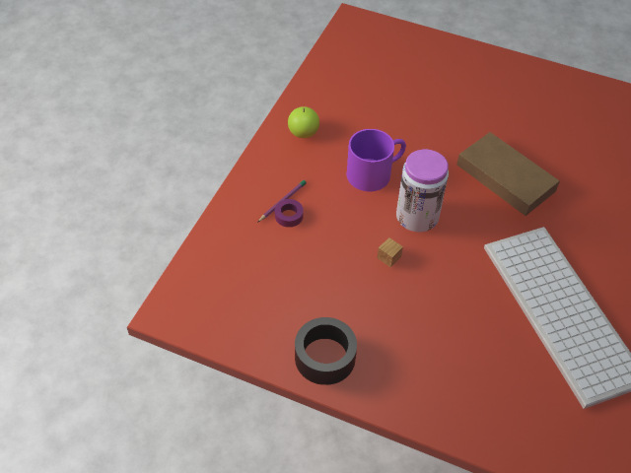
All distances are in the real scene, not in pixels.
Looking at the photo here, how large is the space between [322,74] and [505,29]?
1.362m

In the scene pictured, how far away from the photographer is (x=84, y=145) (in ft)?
8.593

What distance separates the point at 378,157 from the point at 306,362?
52.0cm

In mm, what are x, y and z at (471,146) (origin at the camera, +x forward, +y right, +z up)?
(1714, 322, 186)

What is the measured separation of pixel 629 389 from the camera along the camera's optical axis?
140.2 cm

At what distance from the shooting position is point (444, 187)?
153.2cm

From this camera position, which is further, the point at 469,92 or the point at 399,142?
the point at 469,92

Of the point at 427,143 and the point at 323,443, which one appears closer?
the point at 427,143

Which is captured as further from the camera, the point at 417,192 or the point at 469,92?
the point at 469,92

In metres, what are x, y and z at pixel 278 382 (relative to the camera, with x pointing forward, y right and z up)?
(1.412, -0.063, -0.248)

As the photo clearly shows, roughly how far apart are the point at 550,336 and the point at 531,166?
390 millimetres

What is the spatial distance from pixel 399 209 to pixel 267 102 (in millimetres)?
1260

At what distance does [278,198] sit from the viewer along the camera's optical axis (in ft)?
5.452

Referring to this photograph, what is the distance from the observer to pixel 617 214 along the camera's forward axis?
1.654 meters

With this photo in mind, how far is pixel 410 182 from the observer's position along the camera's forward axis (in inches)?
59.65

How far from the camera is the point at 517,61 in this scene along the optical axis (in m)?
1.930

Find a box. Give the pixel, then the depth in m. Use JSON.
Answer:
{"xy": [508, 173], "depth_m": 1.669}

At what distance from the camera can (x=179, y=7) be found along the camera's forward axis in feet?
10.014
